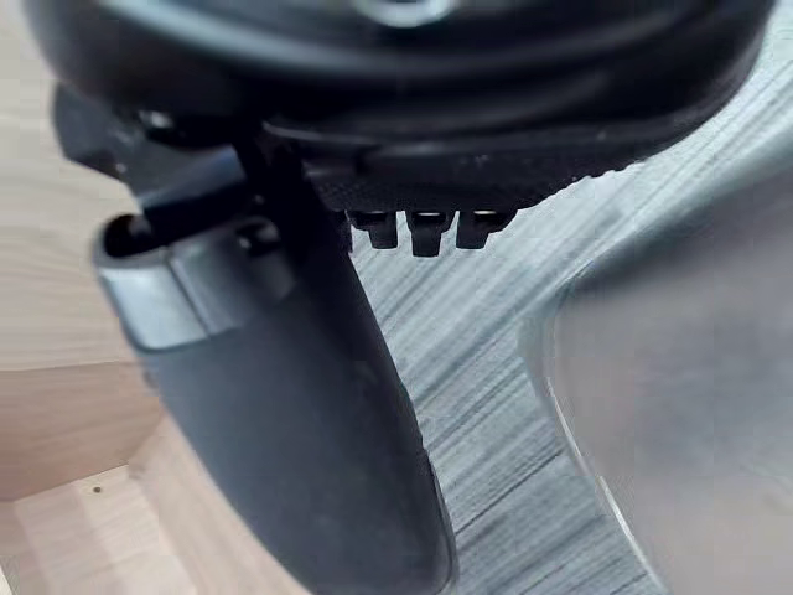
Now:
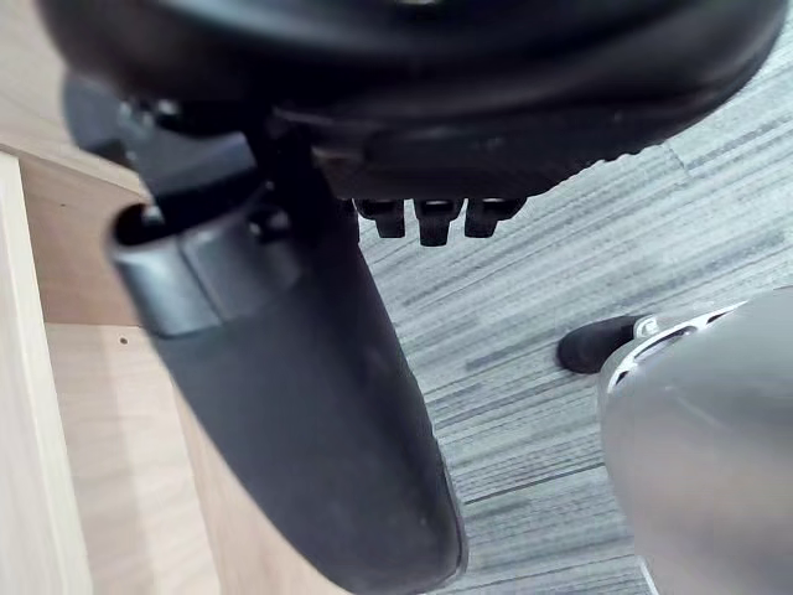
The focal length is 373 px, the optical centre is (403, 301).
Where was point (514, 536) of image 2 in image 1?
[505, 552]
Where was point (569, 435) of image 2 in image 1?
[517, 440]
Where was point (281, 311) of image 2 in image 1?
on the gripper
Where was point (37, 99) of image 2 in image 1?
out of view
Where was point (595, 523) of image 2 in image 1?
[568, 515]
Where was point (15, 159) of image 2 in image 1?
out of view
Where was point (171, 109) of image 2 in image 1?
on the gripper
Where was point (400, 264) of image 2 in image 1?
hidden
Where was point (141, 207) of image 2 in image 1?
on the gripper
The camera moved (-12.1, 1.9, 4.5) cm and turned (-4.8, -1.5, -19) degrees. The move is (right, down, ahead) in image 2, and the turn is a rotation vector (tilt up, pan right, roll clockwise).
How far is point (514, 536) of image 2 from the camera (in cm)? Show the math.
In image 1: (505, 552)
Lens distortion: small
With the camera's turn undone = (505, 552) rotated by (4.8, 1.5, 19) degrees = (431, 530)
Disparity in x = 431 - 514 = -83 px
Pixels from centre = 431 - 403 = 28 px
Depth = (focal length * move right - pixels from centre * move ahead) / disparity = (373 * (-12.1) - 28 * 4.5) / (-83) = (-4513.3 - 126) / (-83) = -4639.3 / (-83) = 55.9 cm
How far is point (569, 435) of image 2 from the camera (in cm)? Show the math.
In image 1: (517, 440)
Lens distortion: small
With the camera's turn undone = (517, 440) rotated by (4.8, 1.5, 19) degrees = (479, 437)
Disparity in x = 479 - 569 = -90 px
Pixels from centre = 479 - 403 = 76 px
Depth = (focal length * move right - pixels from centre * move ahead) / disparity = (373 * (-12.1) - 76 * 4.5) / (-90) = (-4513.3 - 342) / (-90) = -4855.3 / (-90) = 53.9 cm
